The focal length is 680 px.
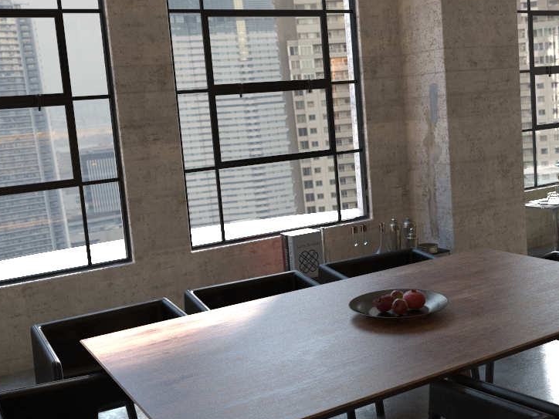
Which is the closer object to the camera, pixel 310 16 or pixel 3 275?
pixel 3 275

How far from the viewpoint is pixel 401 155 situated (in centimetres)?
640

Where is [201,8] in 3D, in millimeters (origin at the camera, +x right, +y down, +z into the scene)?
(-614, -1589, 5397)

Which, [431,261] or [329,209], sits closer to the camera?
[431,261]

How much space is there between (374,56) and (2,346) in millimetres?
3860

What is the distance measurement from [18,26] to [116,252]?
1769mm

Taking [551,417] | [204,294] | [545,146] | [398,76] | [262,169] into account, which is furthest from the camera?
[545,146]

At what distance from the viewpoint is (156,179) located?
528cm

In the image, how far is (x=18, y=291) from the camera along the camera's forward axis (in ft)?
16.0

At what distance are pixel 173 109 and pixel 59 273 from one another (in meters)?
1.49

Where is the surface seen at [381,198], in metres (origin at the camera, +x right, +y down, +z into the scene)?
(0.94, -0.10, 6.32)

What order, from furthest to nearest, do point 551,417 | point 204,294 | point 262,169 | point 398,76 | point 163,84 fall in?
point 398,76, point 262,169, point 163,84, point 204,294, point 551,417

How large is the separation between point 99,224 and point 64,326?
1821mm

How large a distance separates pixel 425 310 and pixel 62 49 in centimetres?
333

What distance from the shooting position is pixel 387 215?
638cm

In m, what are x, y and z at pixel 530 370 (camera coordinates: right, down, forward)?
(1.52, 0.97, 4.14)

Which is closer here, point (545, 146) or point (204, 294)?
point (204, 294)

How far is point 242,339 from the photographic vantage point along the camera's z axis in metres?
2.84

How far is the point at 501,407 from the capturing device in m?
2.13

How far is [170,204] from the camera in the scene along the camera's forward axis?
17.6 feet

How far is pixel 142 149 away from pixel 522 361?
3066 millimetres

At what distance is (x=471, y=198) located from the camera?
609cm

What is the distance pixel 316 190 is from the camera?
19.9 feet
